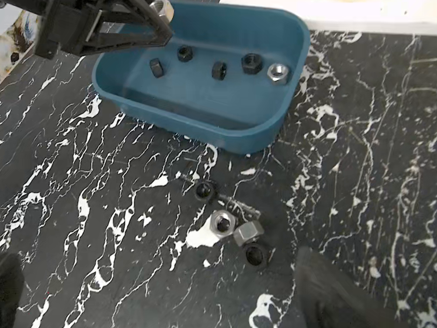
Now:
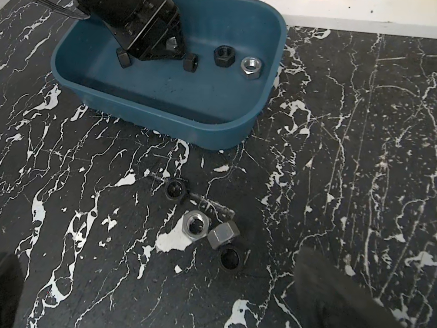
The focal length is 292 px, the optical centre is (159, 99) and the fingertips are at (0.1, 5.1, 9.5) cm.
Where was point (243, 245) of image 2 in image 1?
[268, 244]
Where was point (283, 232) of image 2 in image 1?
[308, 233]
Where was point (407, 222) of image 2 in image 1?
out of view
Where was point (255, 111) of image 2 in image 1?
[278, 116]
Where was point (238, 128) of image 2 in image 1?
[262, 134]
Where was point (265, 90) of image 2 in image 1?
[287, 96]
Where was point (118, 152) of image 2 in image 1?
[152, 156]
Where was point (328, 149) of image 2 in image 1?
[356, 154]
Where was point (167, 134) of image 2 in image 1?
[197, 139]
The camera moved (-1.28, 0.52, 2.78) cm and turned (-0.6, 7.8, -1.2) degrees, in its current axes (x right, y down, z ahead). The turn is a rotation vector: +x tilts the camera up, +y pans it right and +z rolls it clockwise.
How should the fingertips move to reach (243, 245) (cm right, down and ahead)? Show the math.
Match in image 1: (268, 244)
Lens distortion: small
Corrected for the turn = (268, 244) rotated by (0.6, -7.8, 1.2) degrees = (221, 236)
Shift in x = 221 - 243 = -22 px
Pixels from centre = 221 - 159 = 62 px
Depth = (focal length × move right - pixels from centre × move ahead) / shift = (292 × (-1.28) - 62 × 2.78) / (-22) = (-373.76 - 172.36) / (-22) = -546.12 / (-22) = 24.8 cm
Right of the camera ≈ 7.1 cm
Down from the camera ≈ 11.6 cm
From the fingertips = (right, down, depth) - fingertips = (7.1, 11.6, 24.8) - (0.1, 5.1, 9.5) = (7.0, 6.5, 15.3) cm
Between the fingers? no
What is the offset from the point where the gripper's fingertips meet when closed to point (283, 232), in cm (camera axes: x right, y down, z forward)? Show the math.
Match in image 1: (308, 233)
Lens distortion: small
Corrected for the turn = (308, 233) rotated by (0.6, -7.8, 1.2) degrees = (258, 224)
Shift in x = 258 - 283 = -25 px
Pixels from centre = 258 - 159 = 99 px
Depth = (focal length × move right - pixels from centre × move ahead) / shift = (292 × (-1.28) - 99 × 2.78) / (-25) = (-373.76 - 275.22) / (-25) = -648.98 / (-25) = 26.0 cm
Right of the camera ≈ 11.1 cm
Down from the camera ≈ 11.0 cm
From the fingertips = (right, down, depth) - fingertips = (11.1, 11.0, 26.0) - (0.1, 5.1, 9.5) = (11.0, 5.9, 16.5) cm
Between the fingers? no
